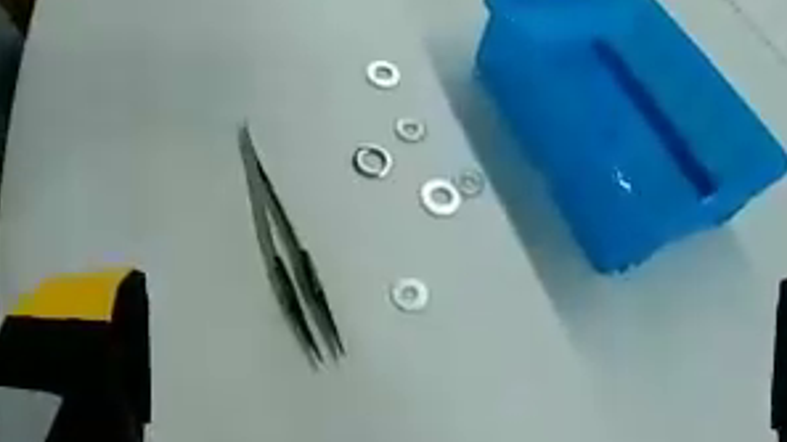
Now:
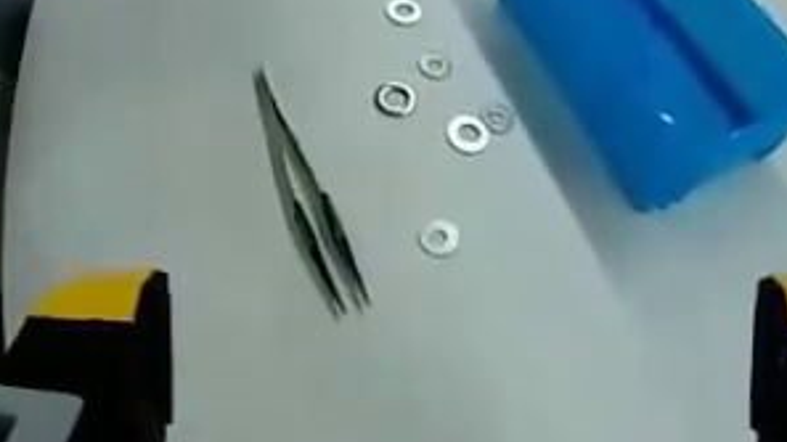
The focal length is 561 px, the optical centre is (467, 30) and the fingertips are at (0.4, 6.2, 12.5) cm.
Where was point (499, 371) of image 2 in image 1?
[465, 419]
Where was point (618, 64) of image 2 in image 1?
[587, 133]
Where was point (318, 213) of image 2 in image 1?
[297, 268]
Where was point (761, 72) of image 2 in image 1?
[725, 142]
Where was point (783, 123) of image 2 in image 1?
[742, 190]
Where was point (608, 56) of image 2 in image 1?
[577, 129]
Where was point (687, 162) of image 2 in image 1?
[649, 227]
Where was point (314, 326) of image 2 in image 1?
[292, 373]
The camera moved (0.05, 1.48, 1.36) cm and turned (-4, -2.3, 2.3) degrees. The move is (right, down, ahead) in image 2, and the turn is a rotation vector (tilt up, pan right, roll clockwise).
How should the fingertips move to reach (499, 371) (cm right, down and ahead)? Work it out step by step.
Same point in image 1: (465, 419)
Lens distortion: too large to triangulate
Depth ≈ 17.6 cm
Right of the camera ≈ 1.2 cm
Down from the camera ≈ 12.4 cm
Offset = (right, down, depth) - fingertips = (1.2, 12.4, 17.6) - (0.4, 6.2, 12.5) = (0.8, 6.2, 5.1) cm
Between the fingers? no
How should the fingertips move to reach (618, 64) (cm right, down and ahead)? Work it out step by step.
Same point in image 1: (587, 133)
Lens distortion: too large to triangulate
Depth ≈ 23.7 cm
Right of the camera ≈ 6.6 cm
Down from the camera ≈ 1.5 cm
Offset = (right, down, depth) - fingertips = (6.6, 1.5, 23.7) - (0.4, 6.2, 12.5) = (6.2, -4.7, 11.2) cm
Between the fingers? no
